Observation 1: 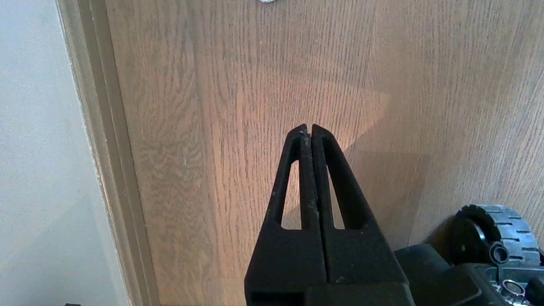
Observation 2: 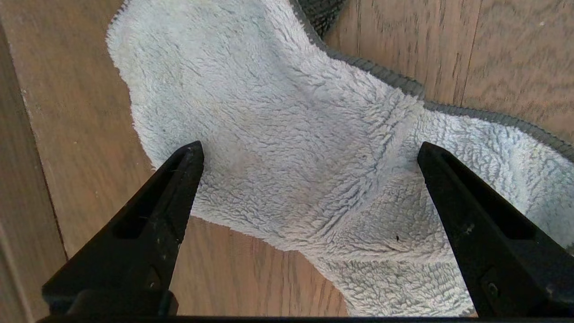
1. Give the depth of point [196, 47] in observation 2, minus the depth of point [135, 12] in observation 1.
-31.3 centimetres.
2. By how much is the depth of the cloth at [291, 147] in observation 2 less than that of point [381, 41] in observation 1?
32.4 centimetres.
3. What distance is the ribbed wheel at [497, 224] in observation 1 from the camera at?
Approx. 44.1 centimetres.
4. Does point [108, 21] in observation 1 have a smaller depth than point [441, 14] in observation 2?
No.
